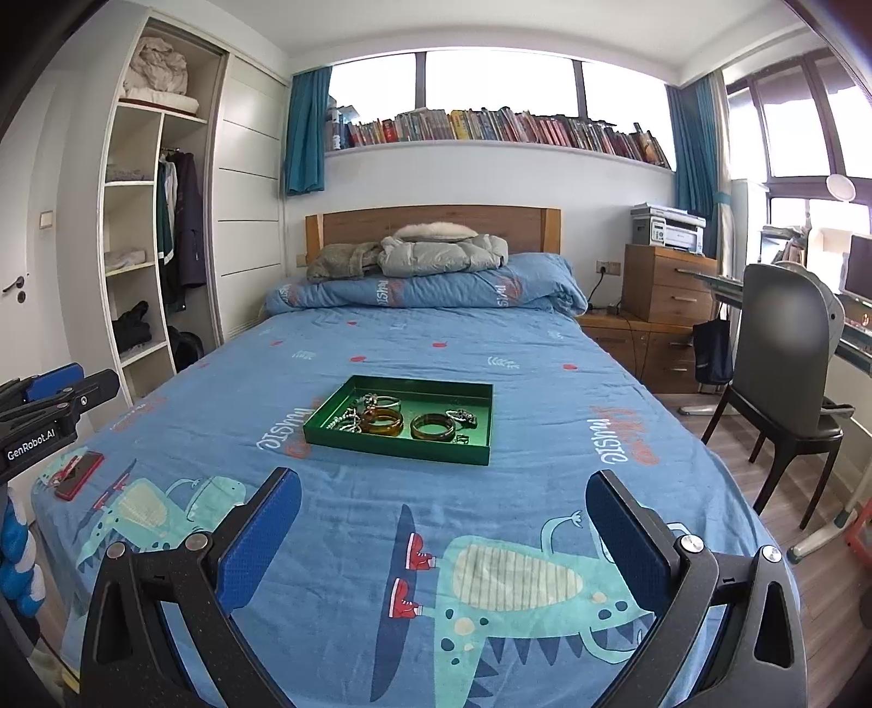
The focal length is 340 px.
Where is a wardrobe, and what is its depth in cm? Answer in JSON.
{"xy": [234, 134], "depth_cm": 124.7}
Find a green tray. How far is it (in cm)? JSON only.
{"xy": [419, 396], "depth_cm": 69.0}
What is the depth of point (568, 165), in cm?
168.8
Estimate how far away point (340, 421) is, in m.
0.59
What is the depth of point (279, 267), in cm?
202.2
